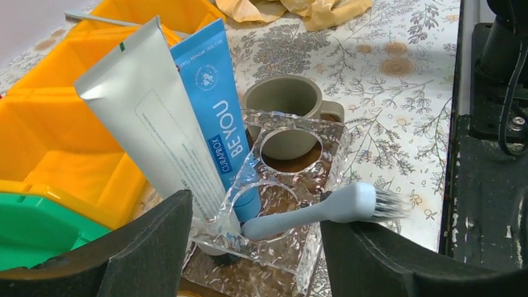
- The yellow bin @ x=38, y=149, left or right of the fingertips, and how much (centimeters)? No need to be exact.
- left by 26 cm
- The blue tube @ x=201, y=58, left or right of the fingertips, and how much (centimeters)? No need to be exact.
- left by 3 cm
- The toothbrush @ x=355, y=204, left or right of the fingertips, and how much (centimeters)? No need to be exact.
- right by 3 cm
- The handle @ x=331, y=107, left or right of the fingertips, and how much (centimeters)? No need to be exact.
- right by 6 cm
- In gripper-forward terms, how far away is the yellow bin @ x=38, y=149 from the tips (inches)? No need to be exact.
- 7 in
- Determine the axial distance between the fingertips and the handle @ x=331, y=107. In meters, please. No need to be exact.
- 0.13 m
